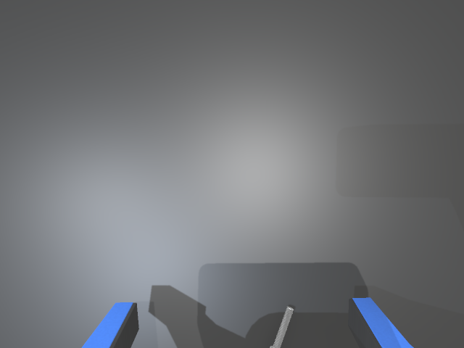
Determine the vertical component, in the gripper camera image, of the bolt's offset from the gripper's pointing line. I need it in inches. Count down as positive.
+0.4
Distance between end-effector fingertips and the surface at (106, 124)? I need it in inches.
4.0
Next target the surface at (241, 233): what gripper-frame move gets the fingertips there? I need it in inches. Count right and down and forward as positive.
+0.0, -0.9, +1.0
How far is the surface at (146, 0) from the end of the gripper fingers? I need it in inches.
5.9
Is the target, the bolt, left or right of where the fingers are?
right
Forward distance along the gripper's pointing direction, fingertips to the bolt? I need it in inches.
0.3
